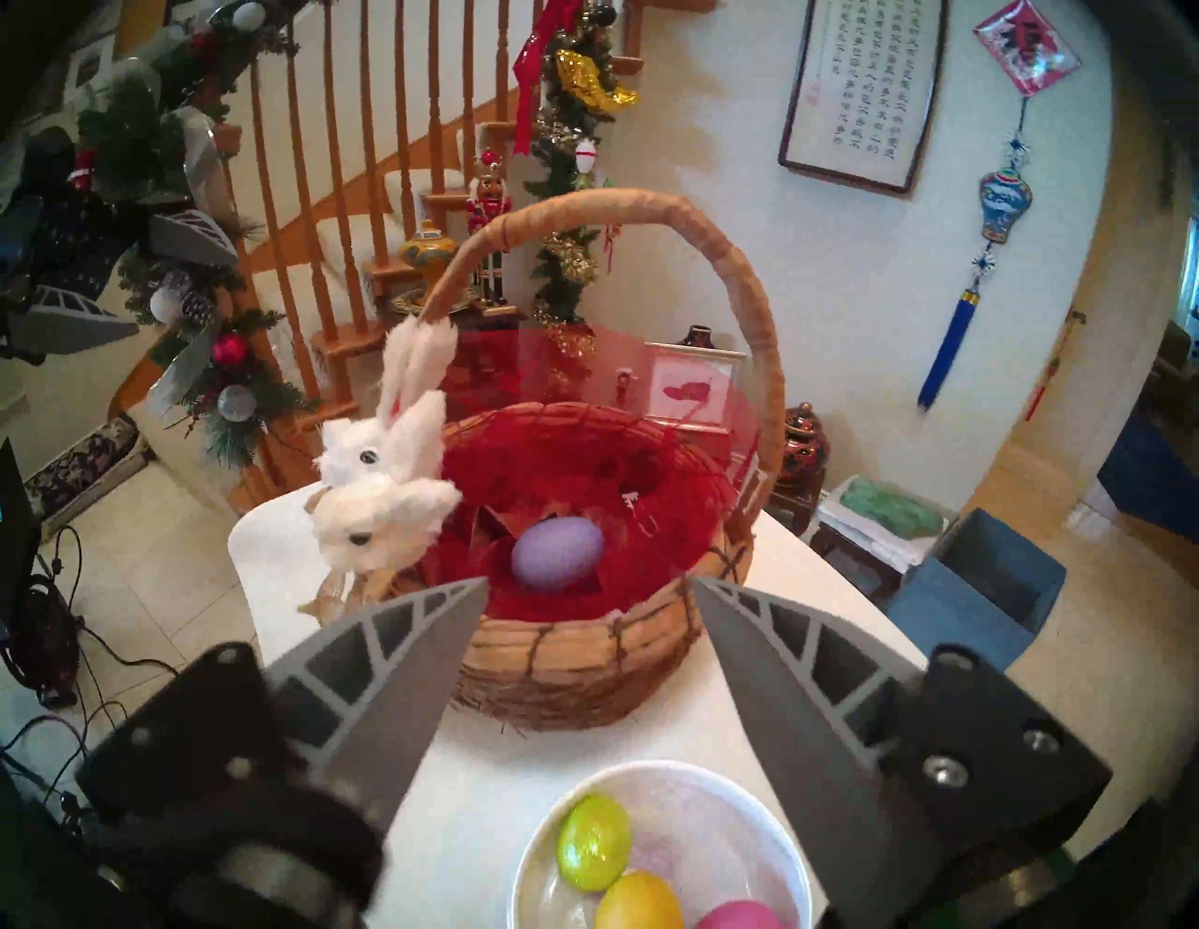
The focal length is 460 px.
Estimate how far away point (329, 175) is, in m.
1.08
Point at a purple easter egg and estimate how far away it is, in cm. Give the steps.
Position in the image: (557, 555)
Edge pixels: (513, 574), (600, 529)
Span in pixels = √((600 − 513)² + (574 − 529)²) = 98 px
Real span ≈ 5.3 cm
Distance = focal length × real span ÷ span in pixels = 460 × 5.3 ÷ 98 = 24.9 cm
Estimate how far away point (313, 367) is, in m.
1.31
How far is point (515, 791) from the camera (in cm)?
24.8
